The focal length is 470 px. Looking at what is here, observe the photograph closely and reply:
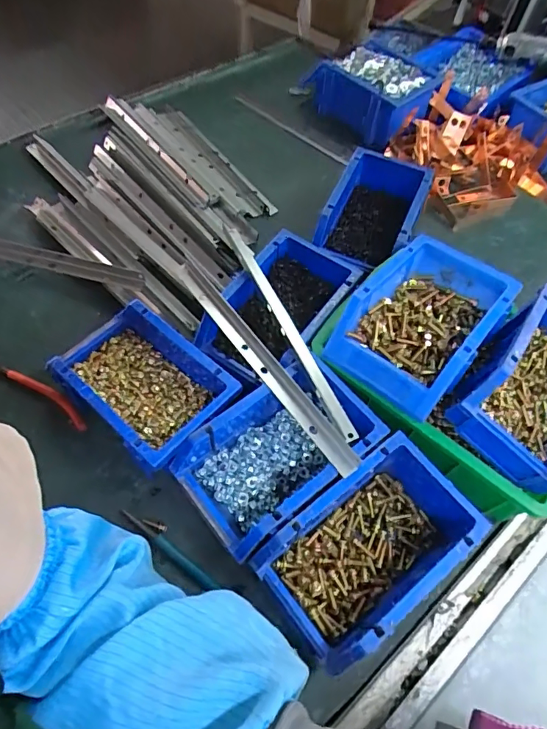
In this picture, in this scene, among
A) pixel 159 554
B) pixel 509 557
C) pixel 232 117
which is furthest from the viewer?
pixel 232 117

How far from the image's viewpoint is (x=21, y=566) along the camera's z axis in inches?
10.04

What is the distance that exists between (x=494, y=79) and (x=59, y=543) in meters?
0.93

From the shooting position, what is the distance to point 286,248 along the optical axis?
19.65 inches

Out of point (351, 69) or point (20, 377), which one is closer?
point (20, 377)

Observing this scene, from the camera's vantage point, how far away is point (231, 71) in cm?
76.6

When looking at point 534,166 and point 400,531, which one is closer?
point 400,531

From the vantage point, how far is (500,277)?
1.367ft

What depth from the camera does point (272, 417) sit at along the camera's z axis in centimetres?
44.2

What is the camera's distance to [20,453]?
0.981 feet

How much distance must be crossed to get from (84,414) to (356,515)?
0.27 m

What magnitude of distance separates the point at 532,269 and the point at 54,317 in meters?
0.58

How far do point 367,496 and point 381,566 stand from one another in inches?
2.27

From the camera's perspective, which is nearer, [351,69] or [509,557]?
[509,557]

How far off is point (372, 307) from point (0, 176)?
0.54 meters

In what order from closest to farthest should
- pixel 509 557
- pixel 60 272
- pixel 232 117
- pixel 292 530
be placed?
pixel 292 530
pixel 509 557
pixel 60 272
pixel 232 117

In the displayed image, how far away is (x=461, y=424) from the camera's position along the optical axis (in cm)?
37.6

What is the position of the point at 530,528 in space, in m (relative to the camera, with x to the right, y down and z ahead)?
(0.245, 0.156, 0.445)

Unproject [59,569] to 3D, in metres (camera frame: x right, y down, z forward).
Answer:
(-0.126, 0.120, 0.274)

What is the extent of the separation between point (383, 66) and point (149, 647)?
2.418ft

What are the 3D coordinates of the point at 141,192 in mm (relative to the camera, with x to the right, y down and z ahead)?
(-168, -219, 593)

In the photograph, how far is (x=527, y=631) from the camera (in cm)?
40.8

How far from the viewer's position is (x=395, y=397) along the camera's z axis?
39.4cm
